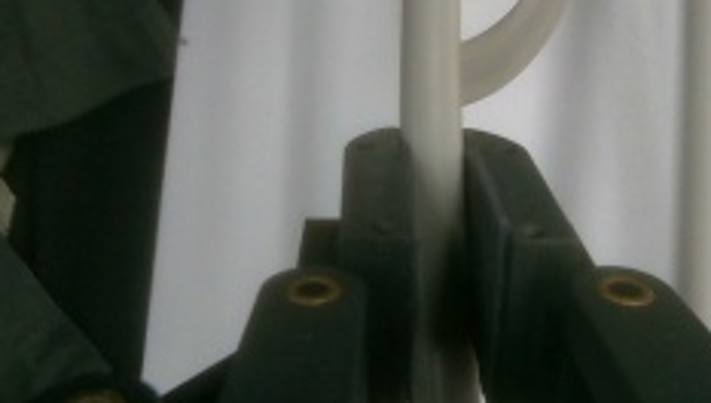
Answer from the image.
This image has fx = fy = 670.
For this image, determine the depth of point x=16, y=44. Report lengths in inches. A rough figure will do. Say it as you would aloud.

Twelve inches

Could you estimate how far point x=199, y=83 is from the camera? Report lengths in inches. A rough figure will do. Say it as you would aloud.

Ten inches

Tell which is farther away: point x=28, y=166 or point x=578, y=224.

Point x=28, y=166

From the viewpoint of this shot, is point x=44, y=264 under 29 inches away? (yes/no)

Yes

